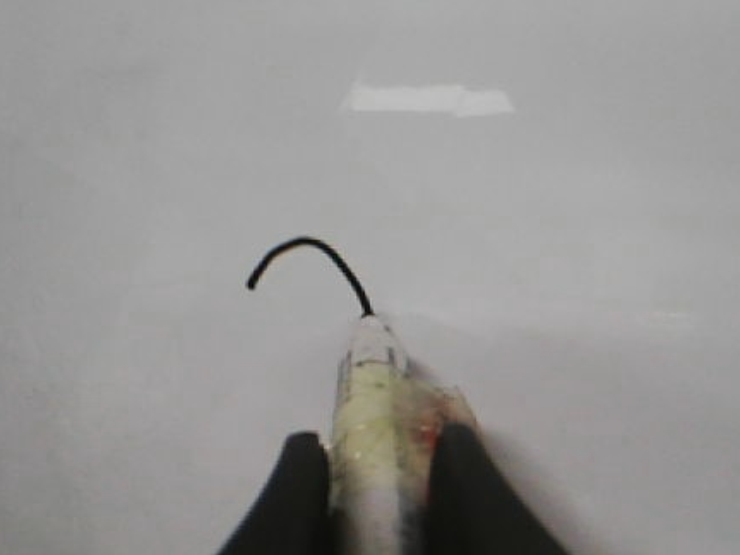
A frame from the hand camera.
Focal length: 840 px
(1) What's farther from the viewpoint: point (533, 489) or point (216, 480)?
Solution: point (216, 480)
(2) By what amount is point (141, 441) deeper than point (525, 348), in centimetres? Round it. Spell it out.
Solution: nine centimetres
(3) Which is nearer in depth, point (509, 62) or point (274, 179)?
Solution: point (509, 62)
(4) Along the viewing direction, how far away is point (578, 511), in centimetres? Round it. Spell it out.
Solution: eighteen centimetres
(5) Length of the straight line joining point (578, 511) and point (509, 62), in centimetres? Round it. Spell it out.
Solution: ten centimetres
